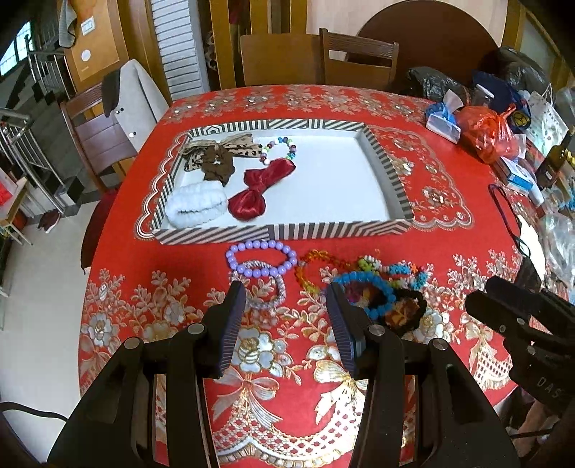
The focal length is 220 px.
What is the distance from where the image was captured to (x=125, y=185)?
0.329 metres

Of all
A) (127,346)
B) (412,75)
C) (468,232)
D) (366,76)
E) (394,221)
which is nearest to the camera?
(127,346)

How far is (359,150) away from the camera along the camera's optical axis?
36.3cm

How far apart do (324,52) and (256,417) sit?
1098 millimetres

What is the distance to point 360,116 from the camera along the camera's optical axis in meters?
0.446

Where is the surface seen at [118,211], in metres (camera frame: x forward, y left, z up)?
(0.295, 0.281, 0.040)

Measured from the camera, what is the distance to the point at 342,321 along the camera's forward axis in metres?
0.088

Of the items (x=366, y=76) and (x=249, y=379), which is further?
(x=366, y=76)

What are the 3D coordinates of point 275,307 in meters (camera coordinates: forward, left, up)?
(0.224, 0.010, -0.076)

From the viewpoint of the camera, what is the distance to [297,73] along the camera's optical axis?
32.38 inches

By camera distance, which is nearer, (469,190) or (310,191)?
(310,191)

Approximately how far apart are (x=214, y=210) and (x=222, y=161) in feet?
0.321

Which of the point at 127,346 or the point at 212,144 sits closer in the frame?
the point at 127,346

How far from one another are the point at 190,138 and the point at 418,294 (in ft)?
1.409

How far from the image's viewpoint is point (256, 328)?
0.213 m

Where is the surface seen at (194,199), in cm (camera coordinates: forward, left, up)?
(25.6, 11.2, 4.5)

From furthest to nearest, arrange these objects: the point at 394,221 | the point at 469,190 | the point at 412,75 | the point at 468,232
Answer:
the point at 412,75 → the point at 469,190 → the point at 468,232 → the point at 394,221

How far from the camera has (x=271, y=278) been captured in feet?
0.796

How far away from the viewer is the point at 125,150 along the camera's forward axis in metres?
0.712

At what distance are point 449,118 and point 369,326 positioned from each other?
608 mm

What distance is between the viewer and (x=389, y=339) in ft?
0.231

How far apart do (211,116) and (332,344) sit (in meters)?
0.507

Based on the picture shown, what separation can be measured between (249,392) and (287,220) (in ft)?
0.678
